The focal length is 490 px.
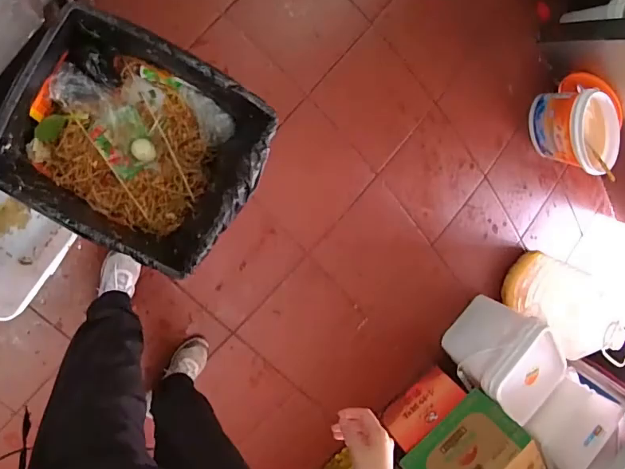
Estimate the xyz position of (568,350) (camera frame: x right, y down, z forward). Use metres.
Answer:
(0.953, 0.362, 1.551)

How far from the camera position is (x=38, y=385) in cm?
114.4

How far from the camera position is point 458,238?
64.44 inches

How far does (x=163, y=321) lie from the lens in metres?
1.329

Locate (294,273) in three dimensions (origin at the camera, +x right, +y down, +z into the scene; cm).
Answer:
(-5.1, 11.1, 141.9)

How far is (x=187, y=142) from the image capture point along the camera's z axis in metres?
0.911

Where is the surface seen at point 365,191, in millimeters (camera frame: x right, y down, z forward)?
(161, -124, 1445)

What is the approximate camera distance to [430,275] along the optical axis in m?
1.622

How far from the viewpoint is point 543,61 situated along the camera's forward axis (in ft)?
5.620

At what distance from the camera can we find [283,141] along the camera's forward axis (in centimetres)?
129.8

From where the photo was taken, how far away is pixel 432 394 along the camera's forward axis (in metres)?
1.613

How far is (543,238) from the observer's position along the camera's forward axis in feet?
6.303
